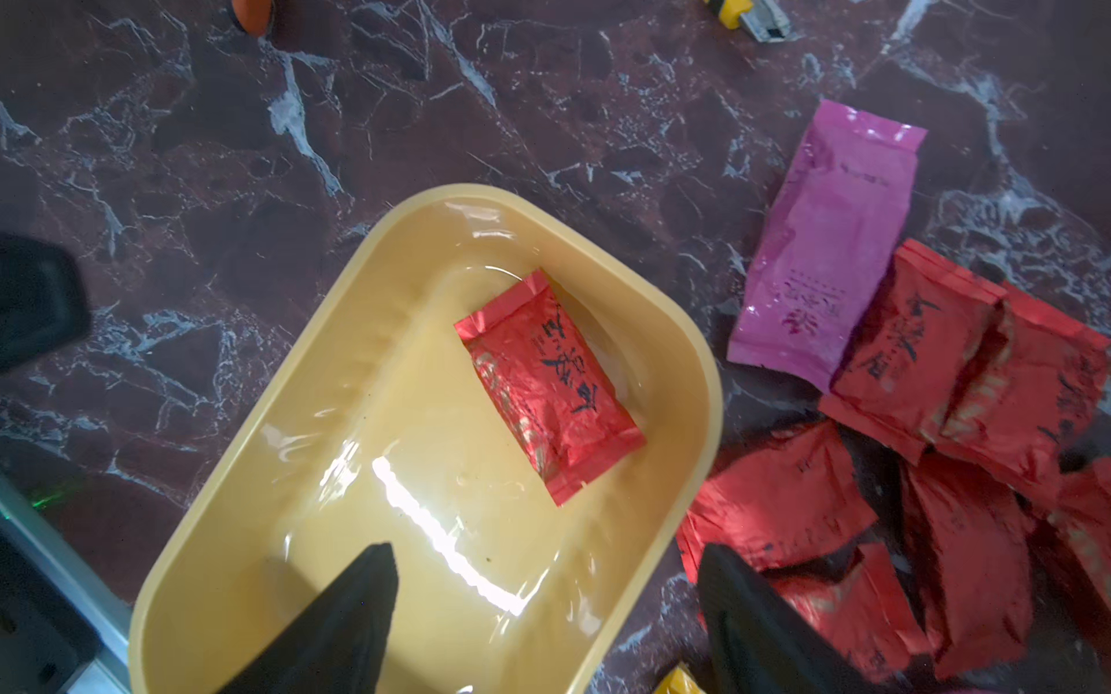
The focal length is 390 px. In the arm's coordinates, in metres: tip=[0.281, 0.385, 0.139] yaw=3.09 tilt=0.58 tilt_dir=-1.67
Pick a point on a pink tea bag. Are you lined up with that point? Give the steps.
Pink tea bag: at (823, 240)
Spot straight below the gripper: (542, 478)
Error right in the image ≈ 0.140 m
Error up in the image ≈ 0.110 m
Image right, in the arm's axes = (cos(yaw), sin(yaw)) = (cos(3.09), sin(3.09)) = (-0.999, 0.052)
Image up, in the arm's axes = (-sin(yaw), cos(yaw)) = (-0.052, -0.999)
Move = error right * image right + error up * image up = 0.140 * (-0.999, 0.052) + 0.110 * (-0.052, -0.999) = (-0.146, -0.103) m
Goal = tip + move = (0.281, 0.385) + (-0.146, -0.103) = (0.135, 0.282) m
Length of the move = sqrt((-0.146)^2 + (-0.103)^2) = 0.179 m
Lined up (within 0.02 m)? 0.179 >= 0.02, so no
